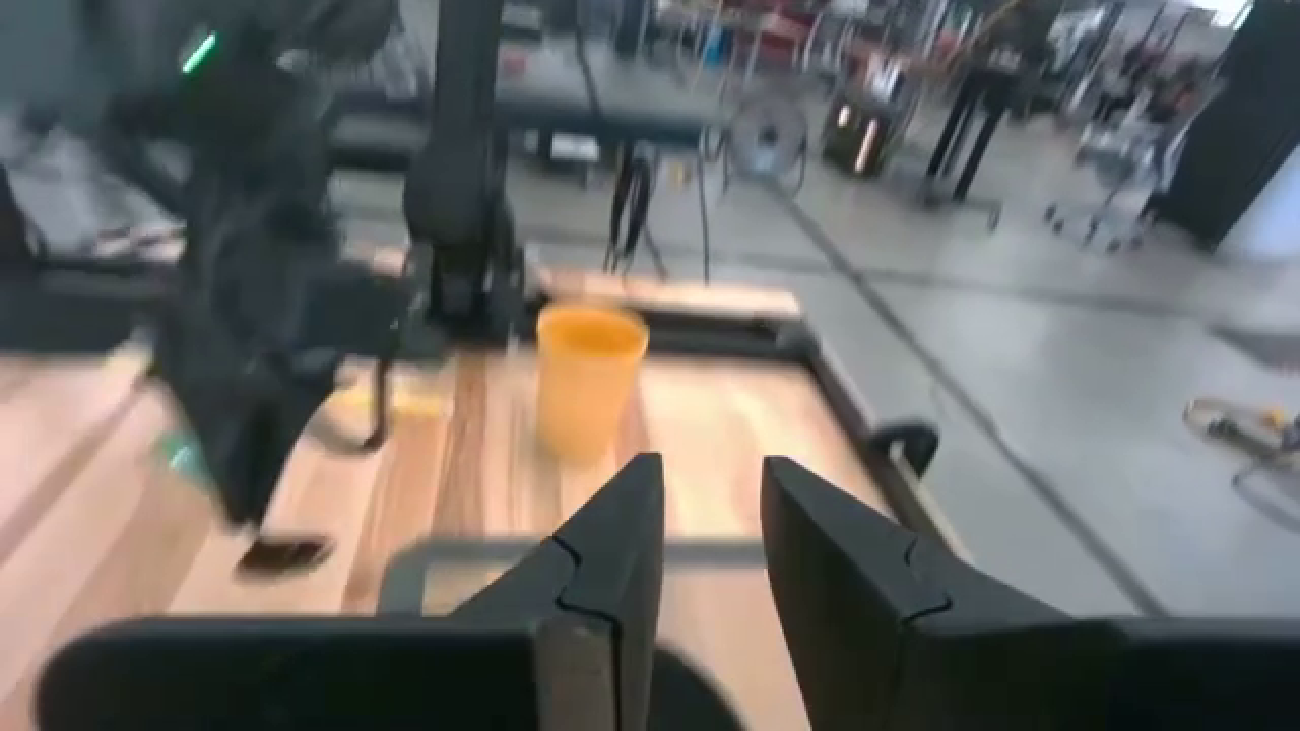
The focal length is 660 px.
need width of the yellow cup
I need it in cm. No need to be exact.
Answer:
7
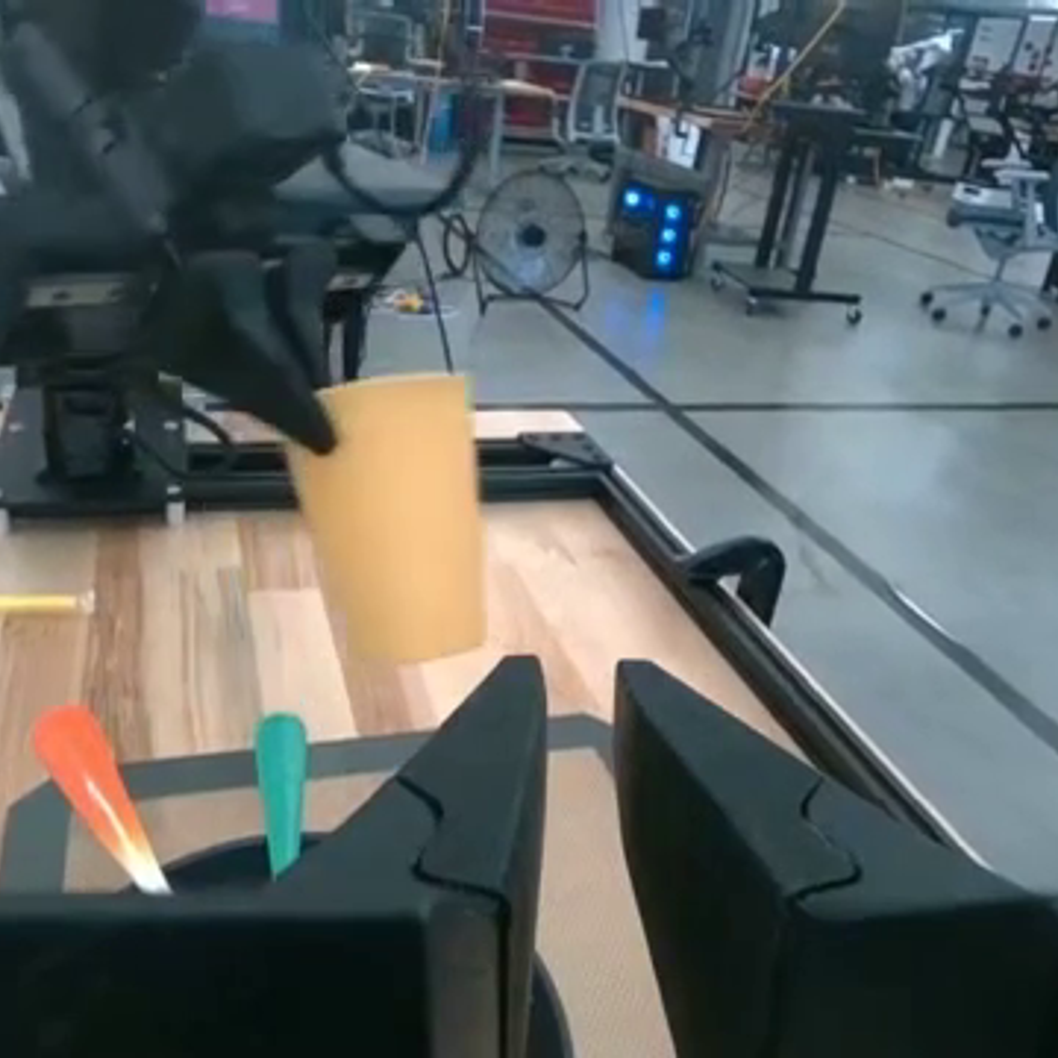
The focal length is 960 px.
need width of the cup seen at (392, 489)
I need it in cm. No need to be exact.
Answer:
7
